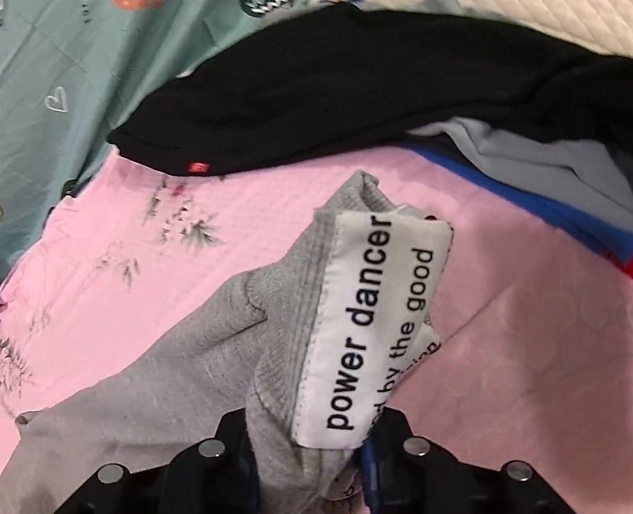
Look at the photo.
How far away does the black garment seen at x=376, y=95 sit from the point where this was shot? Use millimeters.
251 millimeters.
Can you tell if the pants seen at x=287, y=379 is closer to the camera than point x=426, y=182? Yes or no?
Yes.
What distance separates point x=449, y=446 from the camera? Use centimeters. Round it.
13 centimeters.
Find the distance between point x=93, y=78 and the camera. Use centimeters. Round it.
43 centimeters.
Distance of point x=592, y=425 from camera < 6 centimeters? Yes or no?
No.
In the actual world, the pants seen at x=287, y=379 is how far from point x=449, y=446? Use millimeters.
101 millimeters.
